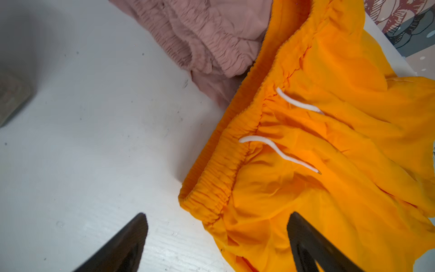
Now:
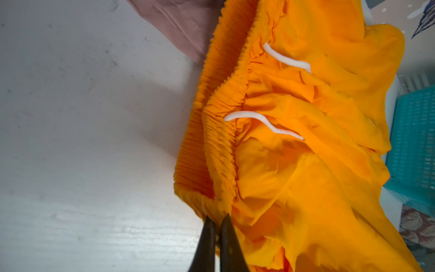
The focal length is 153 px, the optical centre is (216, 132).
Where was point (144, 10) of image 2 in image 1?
[202, 87]
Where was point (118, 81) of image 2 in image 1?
[182, 130]
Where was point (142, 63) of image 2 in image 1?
[197, 118]
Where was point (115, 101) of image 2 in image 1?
[178, 142]
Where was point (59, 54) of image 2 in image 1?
[154, 115]
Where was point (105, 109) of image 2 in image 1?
[173, 147]
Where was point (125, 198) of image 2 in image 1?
[176, 209]
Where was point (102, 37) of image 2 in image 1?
[177, 104]
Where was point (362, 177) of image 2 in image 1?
[397, 231]
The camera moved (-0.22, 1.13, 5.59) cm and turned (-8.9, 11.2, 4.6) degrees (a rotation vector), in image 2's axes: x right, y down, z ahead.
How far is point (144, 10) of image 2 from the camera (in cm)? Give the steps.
Same point in image 1: (202, 87)
Lens distortion: small, but non-square pixels can throw off triangulation
Estimated depth: about 12.6 cm
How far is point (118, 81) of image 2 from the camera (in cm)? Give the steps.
Same point in image 1: (182, 130)
Lens distortion: small
Corrected for the turn = (182, 130) rotated by (8.9, -11.2, -4.6) degrees = (147, 109)
Shift in x = 147 - 118 = 29 px
Pixels from centre = 147 - 216 = -69 px
Depth = (focal length * move right - pixels from centre * move ahead) / shift = (153 * (-0.22) - (-69) * 5.59) / 29 = (-33.66 - (-385.71)) / 29 = 352.05 / 29 = 12.1 cm
